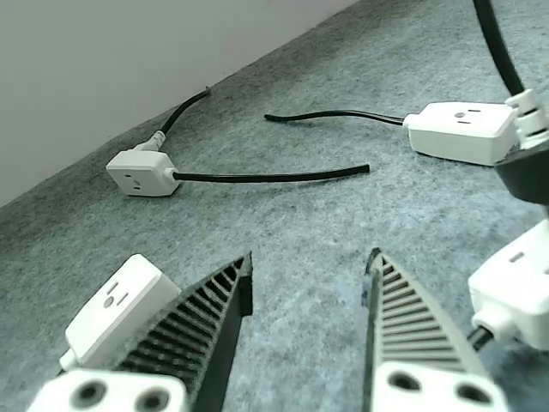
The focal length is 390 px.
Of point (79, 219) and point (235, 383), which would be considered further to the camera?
point (79, 219)

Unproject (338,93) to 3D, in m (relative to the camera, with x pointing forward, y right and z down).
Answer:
(0.316, 0.052, -0.091)

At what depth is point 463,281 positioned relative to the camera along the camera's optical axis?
5.97 inches

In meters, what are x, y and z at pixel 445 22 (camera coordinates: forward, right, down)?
(0.363, 0.160, -0.171)

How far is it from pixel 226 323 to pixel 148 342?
20 millimetres

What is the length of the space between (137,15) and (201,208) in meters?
0.228

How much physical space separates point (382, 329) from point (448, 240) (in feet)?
0.311

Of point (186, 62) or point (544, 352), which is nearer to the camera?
point (544, 352)

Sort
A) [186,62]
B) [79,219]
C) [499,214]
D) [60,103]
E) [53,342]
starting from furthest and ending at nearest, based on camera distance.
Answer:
1. [186,62]
2. [60,103]
3. [79,219]
4. [53,342]
5. [499,214]

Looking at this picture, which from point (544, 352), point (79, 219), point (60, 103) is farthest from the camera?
point (60, 103)

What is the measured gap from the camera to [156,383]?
2.89 inches

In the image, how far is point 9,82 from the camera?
32.3 cm

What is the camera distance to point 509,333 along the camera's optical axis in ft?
0.399

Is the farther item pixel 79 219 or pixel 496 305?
pixel 79 219

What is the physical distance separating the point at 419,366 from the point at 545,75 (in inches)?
9.81

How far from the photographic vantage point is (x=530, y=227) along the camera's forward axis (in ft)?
0.530

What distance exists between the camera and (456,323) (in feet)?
0.461

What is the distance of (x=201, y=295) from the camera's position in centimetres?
10.7

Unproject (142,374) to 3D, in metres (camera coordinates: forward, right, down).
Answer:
(0.079, -0.027, 0.034)

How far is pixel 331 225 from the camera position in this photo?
0.199m

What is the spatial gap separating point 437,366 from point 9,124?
38.0cm

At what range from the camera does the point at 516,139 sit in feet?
0.652

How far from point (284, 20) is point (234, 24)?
6.7 cm
